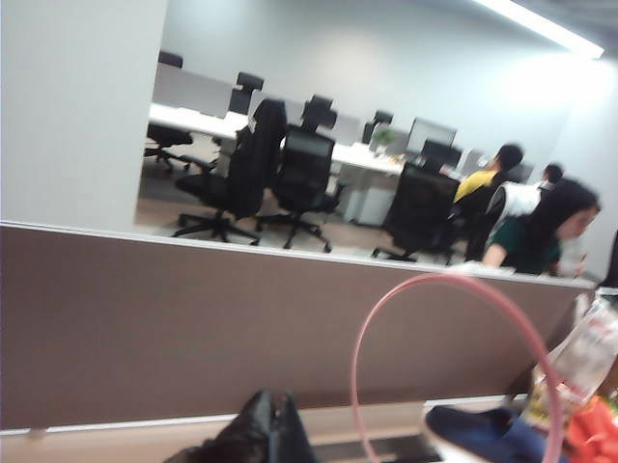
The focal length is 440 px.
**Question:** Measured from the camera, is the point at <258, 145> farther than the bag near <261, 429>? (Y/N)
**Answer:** Y

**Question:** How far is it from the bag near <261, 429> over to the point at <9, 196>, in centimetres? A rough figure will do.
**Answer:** about 202 cm

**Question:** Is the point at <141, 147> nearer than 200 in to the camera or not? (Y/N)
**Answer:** Y

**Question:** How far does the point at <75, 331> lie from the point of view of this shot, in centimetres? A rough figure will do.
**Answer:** about 60 cm

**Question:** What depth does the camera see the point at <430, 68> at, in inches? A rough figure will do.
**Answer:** about 224 in

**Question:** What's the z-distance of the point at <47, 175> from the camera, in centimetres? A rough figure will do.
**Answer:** about 183 cm

